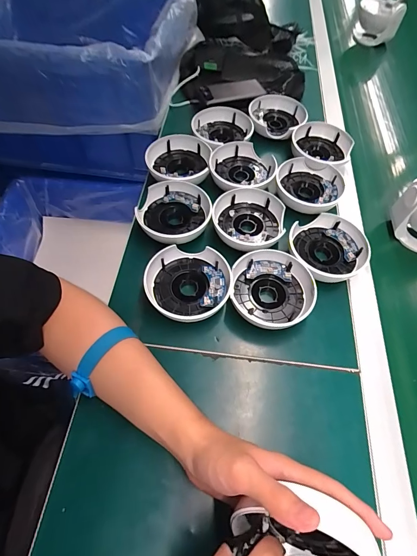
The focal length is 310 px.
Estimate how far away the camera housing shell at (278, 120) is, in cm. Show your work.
Opposite edges: (248, 115), (308, 115)
True size ≈ 12.5 cm
Size in the image = 308 - 248 = 60 px
Depth = focal length × true size / size in the image = 310 × 12.5 / 60 = 64.6 cm
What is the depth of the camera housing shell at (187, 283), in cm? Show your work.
Opposite edges: (143, 282), (231, 282)
True size ≈ 12.5 cm
Size in the image = 231 - 143 = 88 px
Depth = focal length × true size / size in the image = 310 × 12.5 / 88 = 44.0 cm
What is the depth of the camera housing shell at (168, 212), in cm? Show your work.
Opposite edges: (134, 211), (212, 211)
True size ≈ 12.5 cm
Size in the image = 212 - 134 = 78 px
Depth = focal length × true size / size in the image = 310 × 12.5 / 78 = 49.7 cm
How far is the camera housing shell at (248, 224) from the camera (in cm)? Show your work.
Opposite edges: (212, 219), (283, 219)
True size ≈ 11.7 cm
Size in the image = 283 - 212 = 71 px
Depth = focal length × true size / size in the image = 310 × 11.7 / 71 = 51.1 cm
